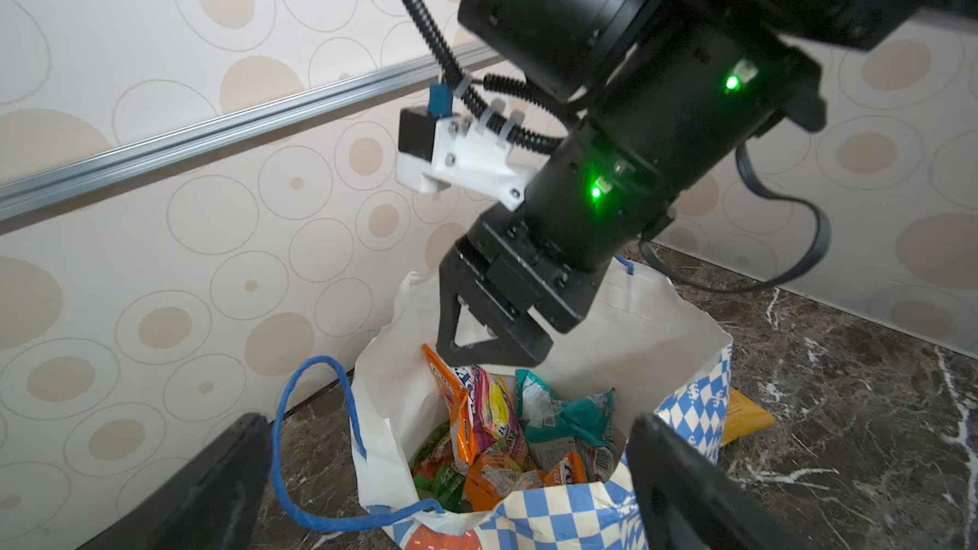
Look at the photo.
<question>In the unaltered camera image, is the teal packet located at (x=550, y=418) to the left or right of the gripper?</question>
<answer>Right.</answer>
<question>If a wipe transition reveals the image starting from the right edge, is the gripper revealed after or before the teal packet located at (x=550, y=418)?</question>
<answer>After.</answer>
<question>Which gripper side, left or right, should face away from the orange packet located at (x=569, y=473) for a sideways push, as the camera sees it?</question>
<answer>Left.</answer>
